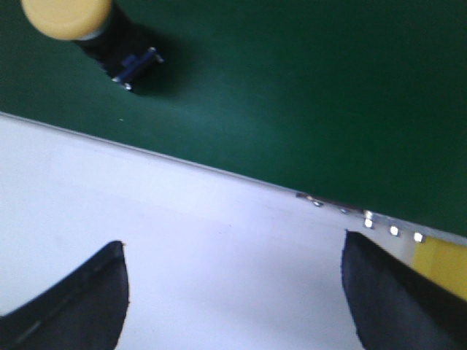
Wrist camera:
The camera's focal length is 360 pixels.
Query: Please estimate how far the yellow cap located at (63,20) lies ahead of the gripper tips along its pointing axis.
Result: About 6.0 centimeters.
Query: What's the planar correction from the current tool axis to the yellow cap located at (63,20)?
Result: Left: 7.1 centimeters / up: 7.5 centimeters.
